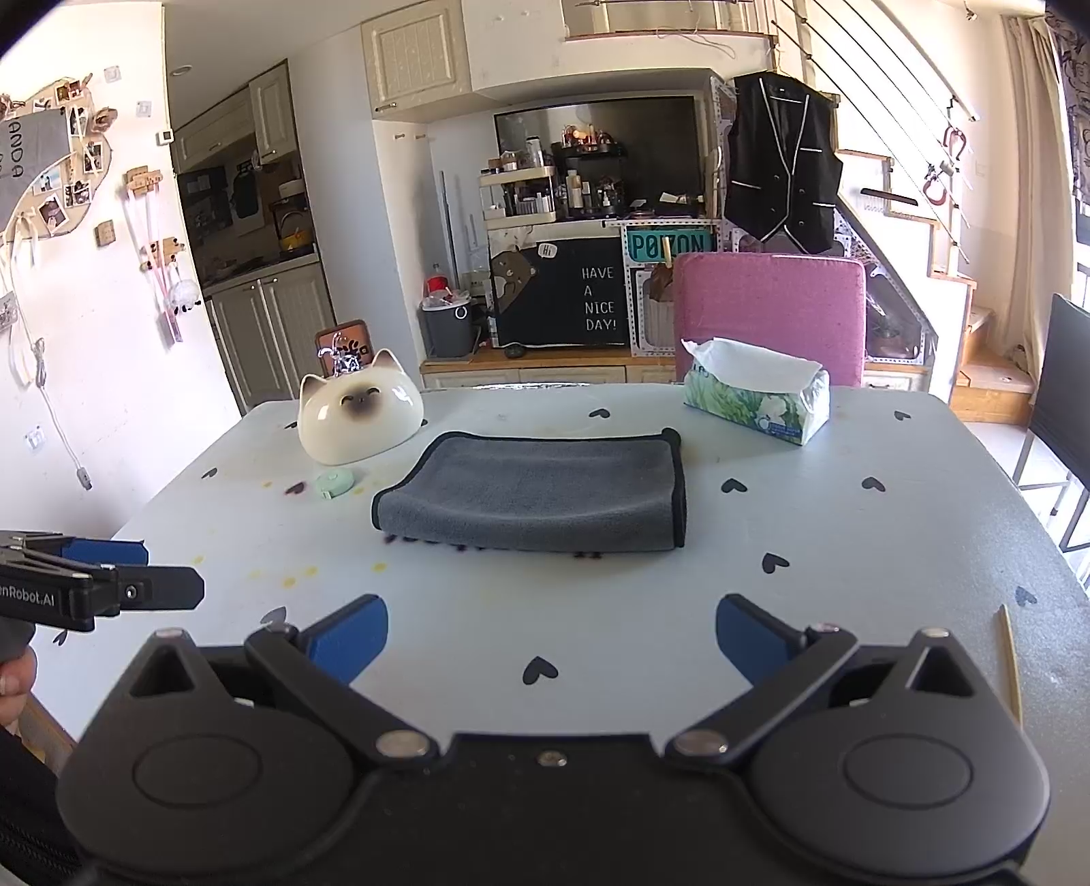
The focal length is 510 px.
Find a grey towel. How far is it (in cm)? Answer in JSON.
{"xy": [584, 496], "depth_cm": 48.7}
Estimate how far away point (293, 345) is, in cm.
241.2
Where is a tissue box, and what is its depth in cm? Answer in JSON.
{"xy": [777, 395], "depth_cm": 52.0}
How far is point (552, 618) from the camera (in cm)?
37.4
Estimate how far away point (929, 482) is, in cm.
43.9
